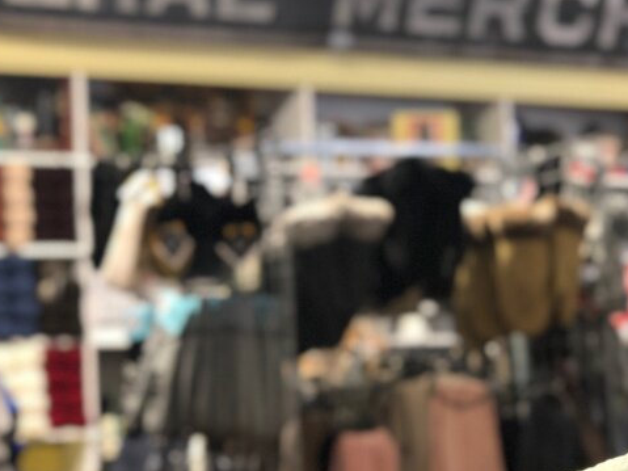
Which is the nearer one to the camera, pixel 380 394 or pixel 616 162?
pixel 380 394

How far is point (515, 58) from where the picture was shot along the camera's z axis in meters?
6.69

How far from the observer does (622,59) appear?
6.86m

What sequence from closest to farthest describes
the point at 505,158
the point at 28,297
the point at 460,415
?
1. the point at 460,415
2. the point at 505,158
3. the point at 28,297

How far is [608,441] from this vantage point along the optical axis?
3.73m

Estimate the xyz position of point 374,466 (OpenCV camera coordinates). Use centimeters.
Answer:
(16, 61, 365)

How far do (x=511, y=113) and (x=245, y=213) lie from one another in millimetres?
3135

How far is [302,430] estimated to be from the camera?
3723 millimetres

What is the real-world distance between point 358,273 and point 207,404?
0.54 metres

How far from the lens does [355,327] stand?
14.8 feet

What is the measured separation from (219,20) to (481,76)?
140 centimetres

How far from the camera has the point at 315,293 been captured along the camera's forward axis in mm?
3814

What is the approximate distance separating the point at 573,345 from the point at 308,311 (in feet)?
2.43

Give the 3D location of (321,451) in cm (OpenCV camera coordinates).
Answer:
(2, 58, 373)

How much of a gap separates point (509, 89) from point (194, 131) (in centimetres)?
157

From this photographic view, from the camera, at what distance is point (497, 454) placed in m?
3.69

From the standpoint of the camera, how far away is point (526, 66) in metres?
6.84

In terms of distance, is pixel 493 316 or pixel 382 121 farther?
pixel 382 121

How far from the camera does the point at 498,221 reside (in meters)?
3.79

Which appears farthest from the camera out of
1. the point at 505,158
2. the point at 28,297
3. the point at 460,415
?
the point at 28,297

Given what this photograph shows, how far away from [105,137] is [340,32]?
3.79ft

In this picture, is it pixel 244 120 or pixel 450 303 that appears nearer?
pixel 450 303

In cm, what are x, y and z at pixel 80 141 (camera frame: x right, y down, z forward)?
(-101, -41, 612)
